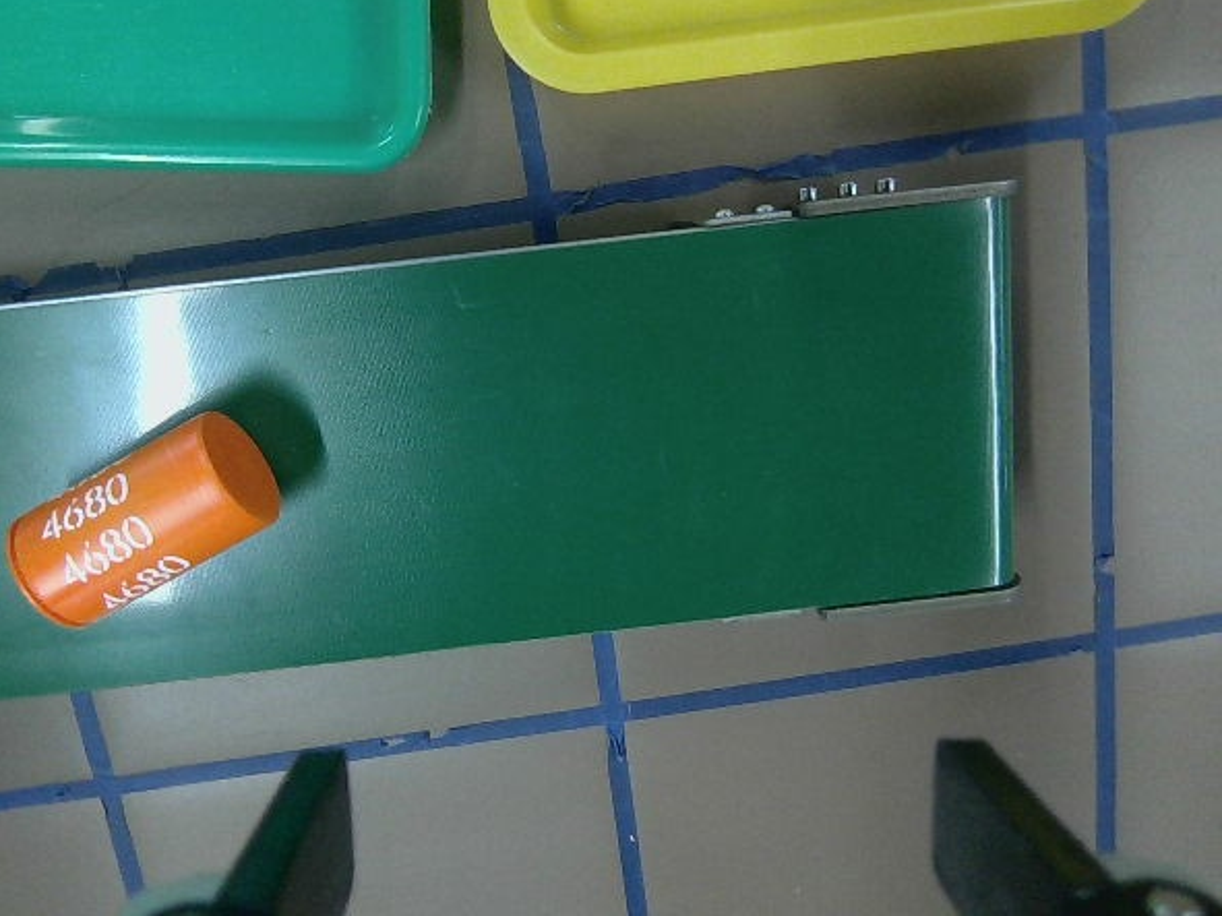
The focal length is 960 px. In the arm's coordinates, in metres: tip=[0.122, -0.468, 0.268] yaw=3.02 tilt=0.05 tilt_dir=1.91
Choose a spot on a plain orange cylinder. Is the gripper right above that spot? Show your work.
Plain orange cylinder: pixel (191, 493)
Going straight down, the gripper lands at: (585, 490)
Error right in the image ≈ -0.138 m
Error up in the image ≈ 0.007 m
Image right, in the arm's axes = (cos(yaw), sin(yaw)) = (cos(3.02), sin(3.02)) = (-0.993, 0.121)
Image up, in the arm's axes = (-sin(yaw), cos(yaw)) = (-0.121, -0.993)
Move = error right × image right + error up × image up = -0.138 × (-0.993, 0.121) + 0.007 × (-0.121, -0.993) = (0.136, -0.024) m
New position = tip + move = (0.122, -0.468) + (0.136, -0.024) = (0.258, -0.492) m
Distance to move = √(0.136² + (-0.024)²) = 0.138 m
Lined up (within 0.02 m)? 0.138 ≥ 0.02, so no
